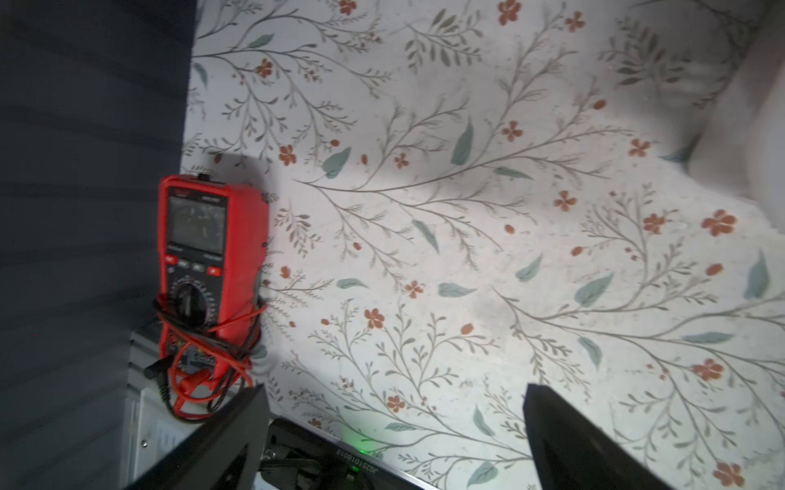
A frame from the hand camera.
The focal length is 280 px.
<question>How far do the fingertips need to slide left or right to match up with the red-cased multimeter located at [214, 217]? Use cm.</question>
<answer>Left 14.6 centimetres</answer>
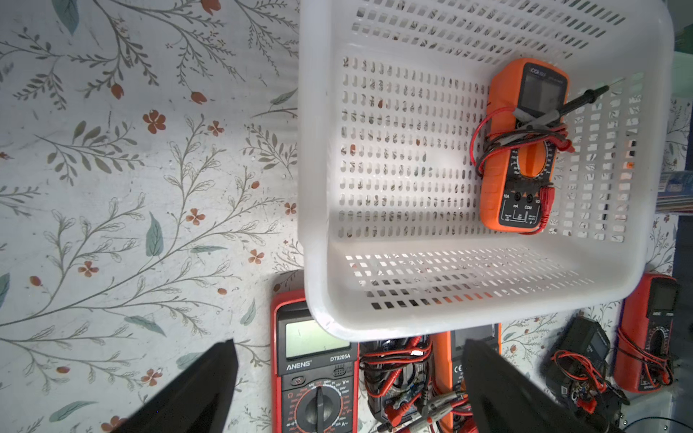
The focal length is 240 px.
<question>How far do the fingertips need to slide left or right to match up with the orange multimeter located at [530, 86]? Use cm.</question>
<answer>Right 19.9 centimetres</answer>
